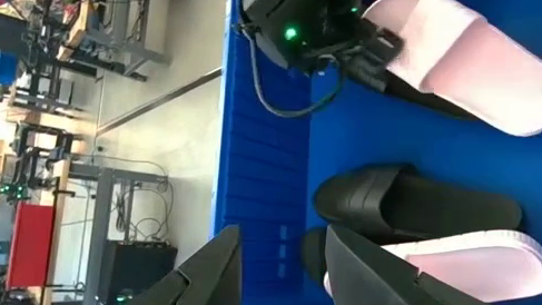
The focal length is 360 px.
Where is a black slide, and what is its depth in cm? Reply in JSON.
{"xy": [401, 207], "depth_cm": 45.8}
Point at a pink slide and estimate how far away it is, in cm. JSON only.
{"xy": [462, 61], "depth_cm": 38.3}
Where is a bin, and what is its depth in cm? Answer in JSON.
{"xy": [282, 155], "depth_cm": 60.9}
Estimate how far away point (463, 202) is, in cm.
43.5
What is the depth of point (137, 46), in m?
3.17
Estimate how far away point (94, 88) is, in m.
4.70
